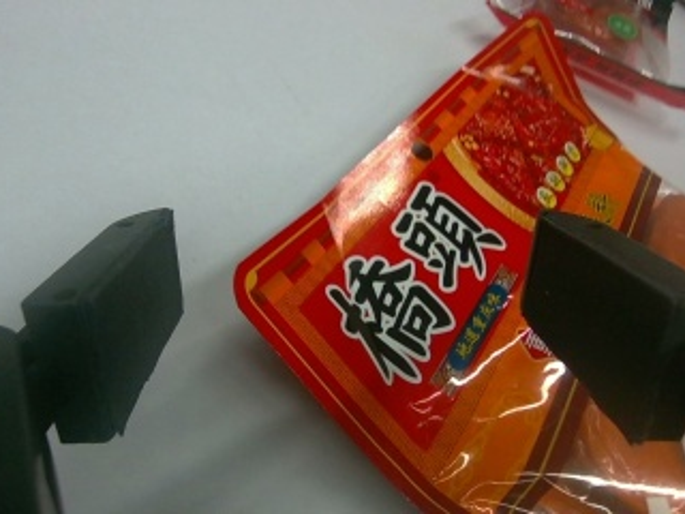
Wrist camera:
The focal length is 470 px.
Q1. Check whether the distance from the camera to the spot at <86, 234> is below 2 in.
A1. No.

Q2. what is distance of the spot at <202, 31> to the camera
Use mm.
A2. 178 mm.

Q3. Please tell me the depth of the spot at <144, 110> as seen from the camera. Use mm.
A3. 148 mm.

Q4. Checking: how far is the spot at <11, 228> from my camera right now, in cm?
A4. 11.4 cm.

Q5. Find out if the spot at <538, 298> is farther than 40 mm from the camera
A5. Yes.

